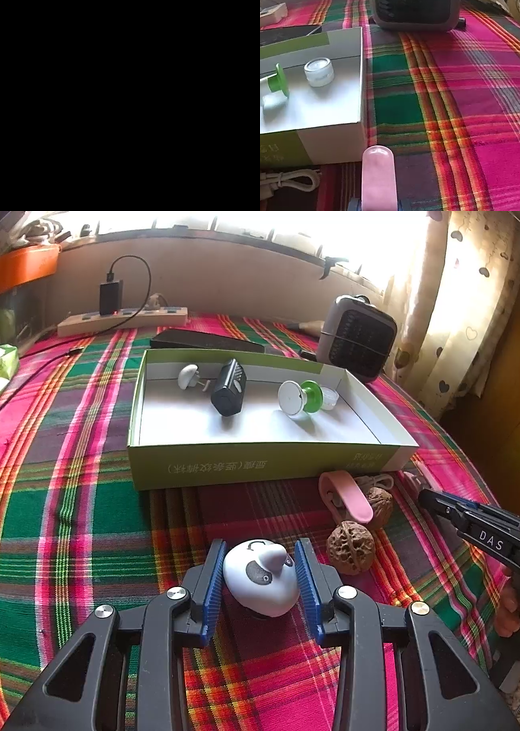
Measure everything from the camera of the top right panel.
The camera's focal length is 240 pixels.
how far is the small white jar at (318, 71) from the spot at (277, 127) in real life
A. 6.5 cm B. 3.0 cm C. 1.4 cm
A. 6.5 cm
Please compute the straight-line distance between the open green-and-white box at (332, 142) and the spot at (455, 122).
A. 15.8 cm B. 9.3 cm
B. 9.3 cm
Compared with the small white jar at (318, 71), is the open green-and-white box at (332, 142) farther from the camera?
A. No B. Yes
A. No
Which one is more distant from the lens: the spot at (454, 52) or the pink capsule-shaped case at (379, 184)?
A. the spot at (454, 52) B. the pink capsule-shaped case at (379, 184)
A. the spot at (454, 52)
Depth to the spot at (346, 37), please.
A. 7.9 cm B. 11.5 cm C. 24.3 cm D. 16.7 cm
C. 24.3 cm
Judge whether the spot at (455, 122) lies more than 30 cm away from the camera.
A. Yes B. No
B. No
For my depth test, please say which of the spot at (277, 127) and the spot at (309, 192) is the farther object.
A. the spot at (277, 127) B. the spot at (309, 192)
A. the spot at (277, 127)
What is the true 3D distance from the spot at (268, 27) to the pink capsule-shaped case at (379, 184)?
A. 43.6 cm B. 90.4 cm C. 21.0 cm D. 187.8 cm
A. 43.6 cm
